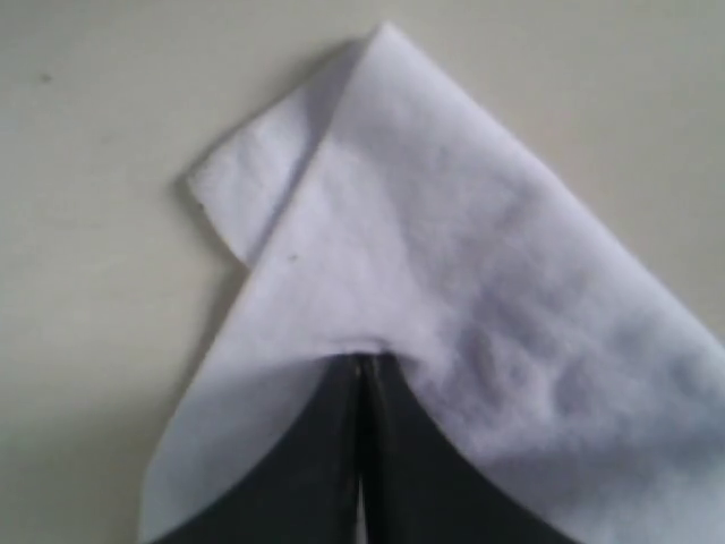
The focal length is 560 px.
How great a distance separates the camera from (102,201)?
121mm

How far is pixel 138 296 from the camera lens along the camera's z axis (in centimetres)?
12.6

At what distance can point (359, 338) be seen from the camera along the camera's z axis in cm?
11.7

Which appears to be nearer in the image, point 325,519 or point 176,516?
point 325,519

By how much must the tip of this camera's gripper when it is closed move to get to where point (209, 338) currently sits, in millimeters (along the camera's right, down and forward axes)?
(-36, -11, 7)

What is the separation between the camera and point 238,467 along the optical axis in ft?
0.42

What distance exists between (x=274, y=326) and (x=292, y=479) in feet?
0.17

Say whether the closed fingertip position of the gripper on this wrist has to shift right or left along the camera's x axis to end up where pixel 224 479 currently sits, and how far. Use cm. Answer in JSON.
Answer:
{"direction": "left", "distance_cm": 3.3}

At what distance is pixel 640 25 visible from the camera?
9.4cm

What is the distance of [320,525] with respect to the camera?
6.1 centimetres

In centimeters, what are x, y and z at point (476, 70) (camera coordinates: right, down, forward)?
(2.1, -3.2, 10.1)

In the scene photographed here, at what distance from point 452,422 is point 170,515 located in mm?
72

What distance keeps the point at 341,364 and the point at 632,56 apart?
0.08 metres

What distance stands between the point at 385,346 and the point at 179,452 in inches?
2.22

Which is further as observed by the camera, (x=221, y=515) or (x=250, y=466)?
(x=250, y=466)

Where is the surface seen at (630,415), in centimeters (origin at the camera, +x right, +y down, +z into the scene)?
(5.4, 3.4, 11.3)

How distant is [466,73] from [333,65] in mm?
24

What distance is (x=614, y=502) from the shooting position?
117mm

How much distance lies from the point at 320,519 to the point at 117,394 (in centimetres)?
9.1

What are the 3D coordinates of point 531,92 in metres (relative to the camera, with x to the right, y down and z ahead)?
(0.031, -0.028, 0.101)

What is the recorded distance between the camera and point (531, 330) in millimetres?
112

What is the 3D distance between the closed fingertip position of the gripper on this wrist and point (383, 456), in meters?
0.04

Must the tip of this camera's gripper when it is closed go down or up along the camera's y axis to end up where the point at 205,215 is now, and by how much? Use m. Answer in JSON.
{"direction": "up", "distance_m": 0.038}

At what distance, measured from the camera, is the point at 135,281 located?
4.93 inches

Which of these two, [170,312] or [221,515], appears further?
[170,312]
